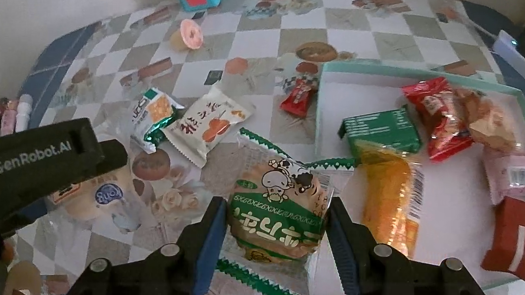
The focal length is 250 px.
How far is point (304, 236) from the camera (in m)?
0.10
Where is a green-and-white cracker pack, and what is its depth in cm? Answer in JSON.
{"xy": [152, 114], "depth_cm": 25.5}
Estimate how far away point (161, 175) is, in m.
0.24
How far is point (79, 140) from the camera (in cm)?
7.7
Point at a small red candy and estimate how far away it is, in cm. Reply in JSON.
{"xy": [299, 96], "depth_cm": 25.6}
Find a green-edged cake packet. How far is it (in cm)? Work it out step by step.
Position in the image: (278, 216)
Opposite edges: (228, 207), (323, 235)
Span in pixels = √((323 - 228)² + (235 - 207)²) = 99 px
Actual span ≈ 4.3 cm
Depth = focal length × actual span / span in pixels = 250 × 4.3 / 99 = 10.9 cm
